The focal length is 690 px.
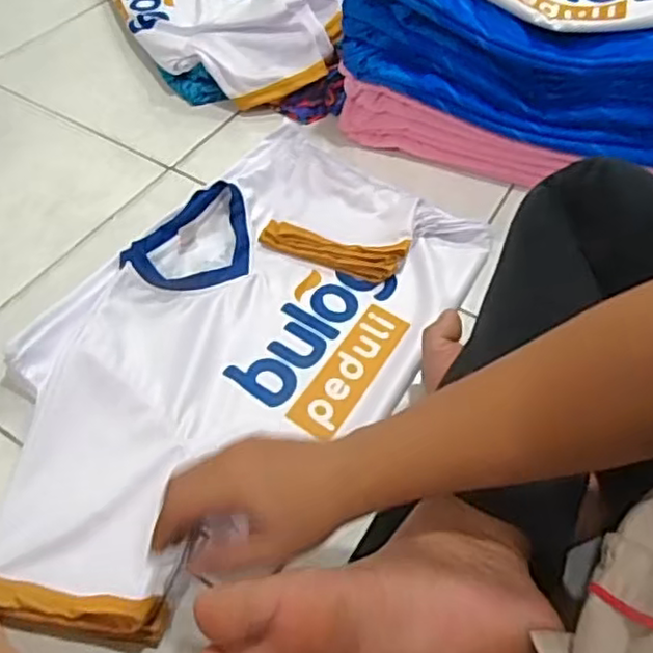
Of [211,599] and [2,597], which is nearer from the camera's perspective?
[211,599]

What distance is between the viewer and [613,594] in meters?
0.441

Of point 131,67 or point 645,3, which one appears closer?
point 645,3

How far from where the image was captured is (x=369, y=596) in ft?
1.451

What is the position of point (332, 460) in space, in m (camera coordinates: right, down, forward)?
(0.002, 0.085, 0.476)

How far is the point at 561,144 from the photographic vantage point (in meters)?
0.908

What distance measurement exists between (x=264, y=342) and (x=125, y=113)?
473mm

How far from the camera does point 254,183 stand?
867 millimetres

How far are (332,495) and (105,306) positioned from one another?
0.356 meters

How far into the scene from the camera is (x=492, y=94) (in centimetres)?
88.1

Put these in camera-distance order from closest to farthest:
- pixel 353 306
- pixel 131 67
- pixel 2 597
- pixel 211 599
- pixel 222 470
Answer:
pixel 211 599 < pixel 222 470 < pixel 2 597 < pixel 353 306 < pixel 131 67

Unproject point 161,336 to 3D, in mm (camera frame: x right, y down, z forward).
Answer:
(-176, 8, 719)

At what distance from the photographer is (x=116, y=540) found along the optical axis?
22.67 inches

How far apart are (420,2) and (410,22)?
1.05 inches

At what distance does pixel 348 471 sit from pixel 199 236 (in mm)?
423

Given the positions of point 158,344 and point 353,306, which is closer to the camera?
point 158,344

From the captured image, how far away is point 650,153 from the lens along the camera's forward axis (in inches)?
34.97

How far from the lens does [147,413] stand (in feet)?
2.117

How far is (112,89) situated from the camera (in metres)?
1.014

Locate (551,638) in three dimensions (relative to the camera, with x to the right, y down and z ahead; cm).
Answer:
(13.2, 18.2, 46.1)

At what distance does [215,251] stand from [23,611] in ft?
1.343

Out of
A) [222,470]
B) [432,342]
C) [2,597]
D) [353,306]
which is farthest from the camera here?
[353,306]

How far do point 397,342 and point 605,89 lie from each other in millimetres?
417
